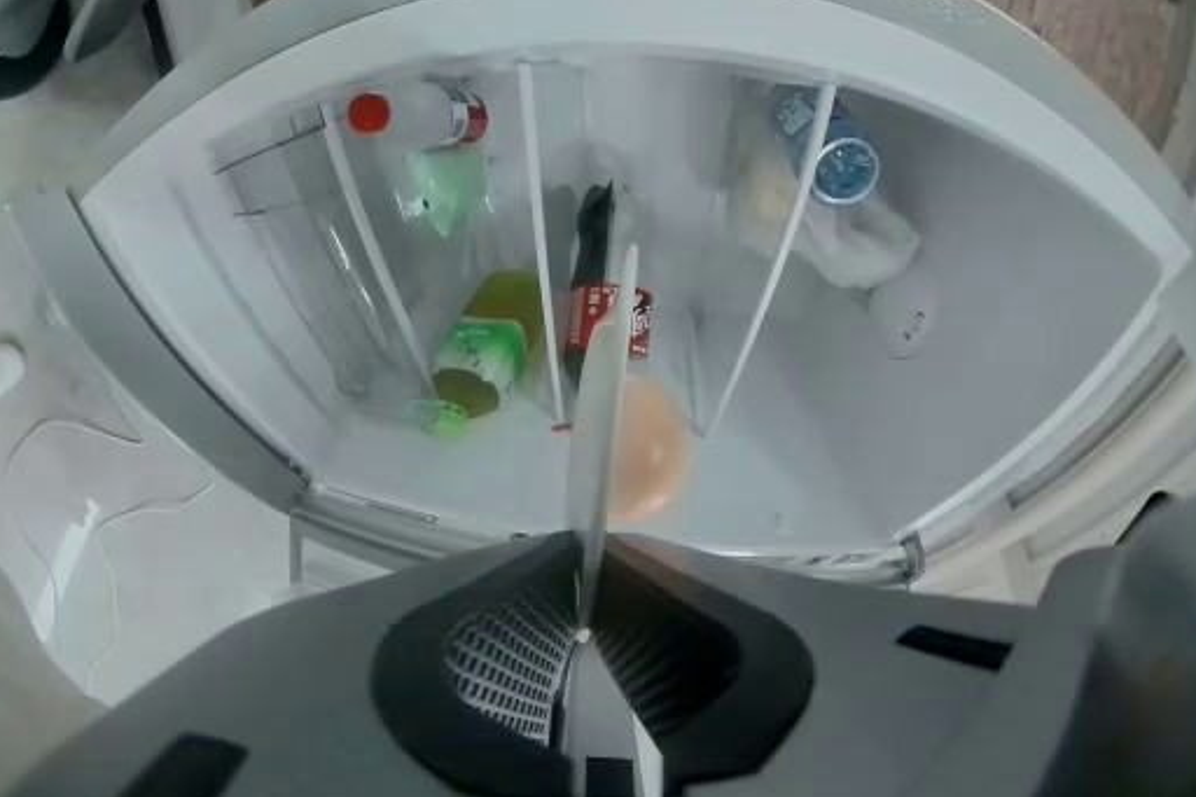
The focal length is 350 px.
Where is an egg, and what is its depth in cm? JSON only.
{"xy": [650, 449], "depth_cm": 12.8}
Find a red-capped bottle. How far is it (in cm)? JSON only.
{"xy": [421, 120], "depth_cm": 28.8}
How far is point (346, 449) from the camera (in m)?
0.443
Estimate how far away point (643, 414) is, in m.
0.133
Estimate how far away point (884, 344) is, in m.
0.360
